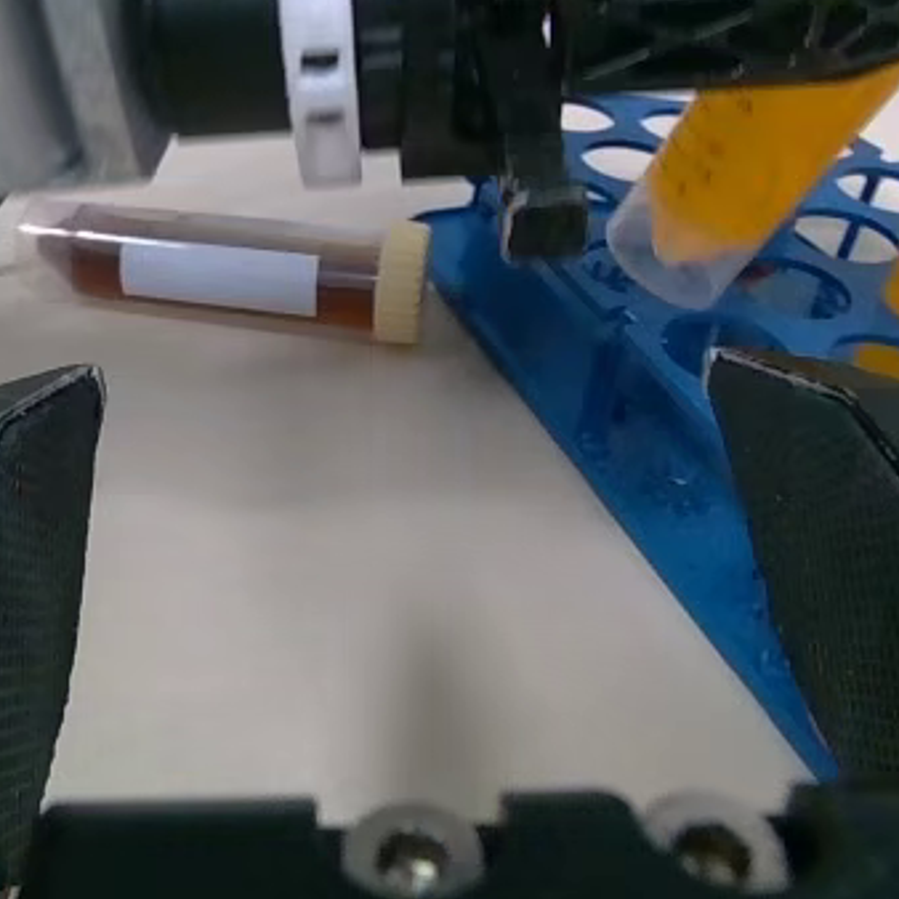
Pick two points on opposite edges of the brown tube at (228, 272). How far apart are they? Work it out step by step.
True size: about 10.0 cm
Edges: (52, 261), (421, 284)
Size in pixels = sqrt((421 - 52)^2 + (284 - 261)^2) = 370 px
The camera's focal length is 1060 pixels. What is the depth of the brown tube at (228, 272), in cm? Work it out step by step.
Depth = focal length * true size / size in pixels = 1060 * 10.0 / 370 = 28.6 cm
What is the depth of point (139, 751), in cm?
18.5
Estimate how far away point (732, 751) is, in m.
0.191
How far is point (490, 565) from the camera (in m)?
0.221
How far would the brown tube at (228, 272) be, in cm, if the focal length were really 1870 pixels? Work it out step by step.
Depth = focal length * true size / size in pixels = 1870 * 10.0 / 370 = 50.5 cm
